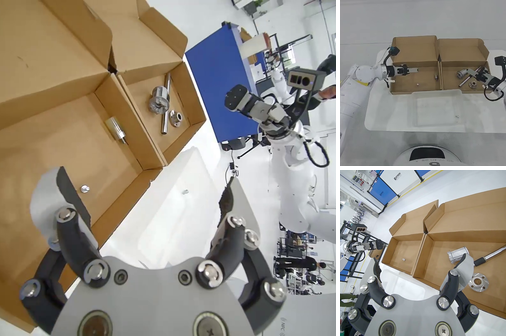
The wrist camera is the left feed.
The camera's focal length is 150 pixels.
The depth of the stepped pin near (x=116, y=129) is 308 millimeters.
Checking the lone screw near (x=185, y=192) against the point at (x=311, y=250), the farther from the camera turns out to be the point at (x=311, y=250).
Taking depth into account, the stepped pin near (x=116, y=129) and the lone screw near (x=185, y=192) are 305 millimeters apart.
The distance from the camera to the point at (x=180, y=14) is 2156 millimeters.
The depth of the point at (x=256, y=185) is 4013 millimeters.
In the real scene, the point at (x=91, y=24) and the point at (x=173, y=33) are separated by 328 millimeters, point to point.
Between the point at (x=91, y=24) and the point at (x=173, y=33), the one more in the foreground is the point at (x=91, y=24).
Out of the point at (x=94, y=58) and the point at (x=281, y=269), closest to the camera is the point at (x=94, y=58).
